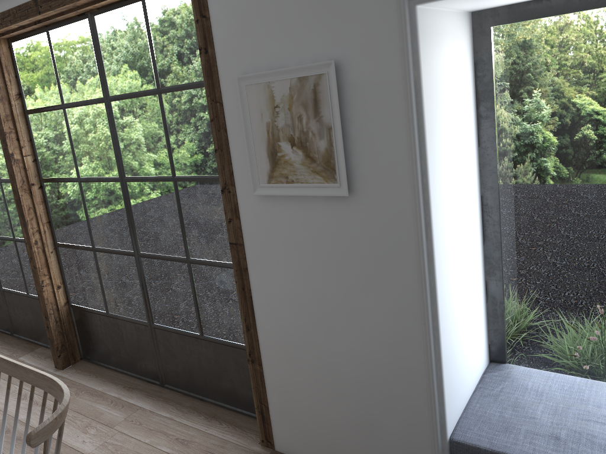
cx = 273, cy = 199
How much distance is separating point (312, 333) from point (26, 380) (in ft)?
3.50

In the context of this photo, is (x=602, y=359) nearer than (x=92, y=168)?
Yes

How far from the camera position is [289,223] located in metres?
2.06

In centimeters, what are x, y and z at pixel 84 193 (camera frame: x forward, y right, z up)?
(310, -112, 4)

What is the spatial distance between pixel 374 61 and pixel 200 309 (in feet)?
5.32

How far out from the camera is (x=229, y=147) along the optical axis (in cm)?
215

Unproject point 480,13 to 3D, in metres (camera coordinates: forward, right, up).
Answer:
(2.02, 0.80, 0.71)

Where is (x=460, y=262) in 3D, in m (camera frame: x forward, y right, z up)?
(1.97, 0.71, -0.24)

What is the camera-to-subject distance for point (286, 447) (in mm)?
2393

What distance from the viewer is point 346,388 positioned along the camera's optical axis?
2101 mm

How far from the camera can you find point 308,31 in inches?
71.2

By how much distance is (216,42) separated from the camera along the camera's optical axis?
2.05 meters

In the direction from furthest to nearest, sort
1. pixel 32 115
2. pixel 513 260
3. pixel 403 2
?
pixel 32 115
pixel 513 260
pixel 403 2

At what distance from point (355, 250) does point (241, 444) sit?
1.25 metres

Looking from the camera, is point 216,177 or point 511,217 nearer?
point 511,217

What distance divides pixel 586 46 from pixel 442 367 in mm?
1240

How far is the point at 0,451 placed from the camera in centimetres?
188

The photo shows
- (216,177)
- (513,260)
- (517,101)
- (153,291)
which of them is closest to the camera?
(517,101)

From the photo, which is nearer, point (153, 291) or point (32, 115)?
point (153, 291)

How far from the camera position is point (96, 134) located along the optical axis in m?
2.89

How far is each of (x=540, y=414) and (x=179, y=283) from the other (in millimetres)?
1748

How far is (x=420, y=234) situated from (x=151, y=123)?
1483 millimetres

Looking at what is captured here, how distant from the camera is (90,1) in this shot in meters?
2.52
